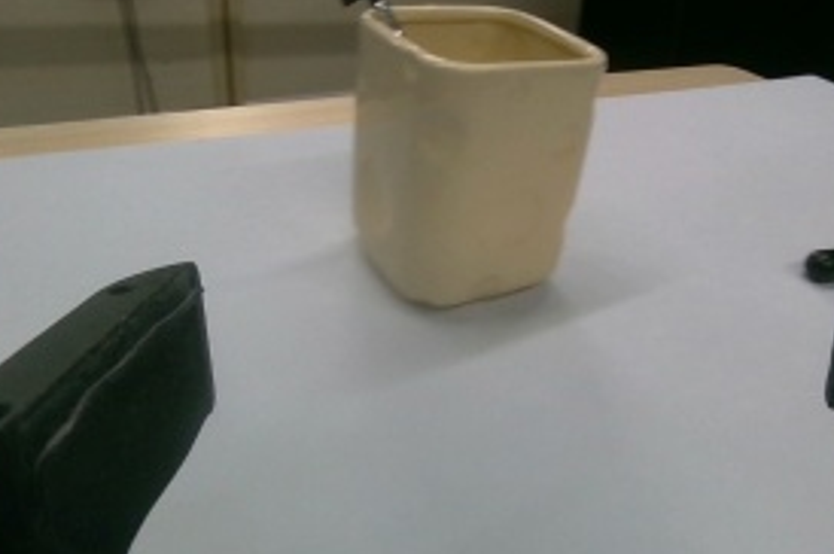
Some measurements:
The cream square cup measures 10 cm across.
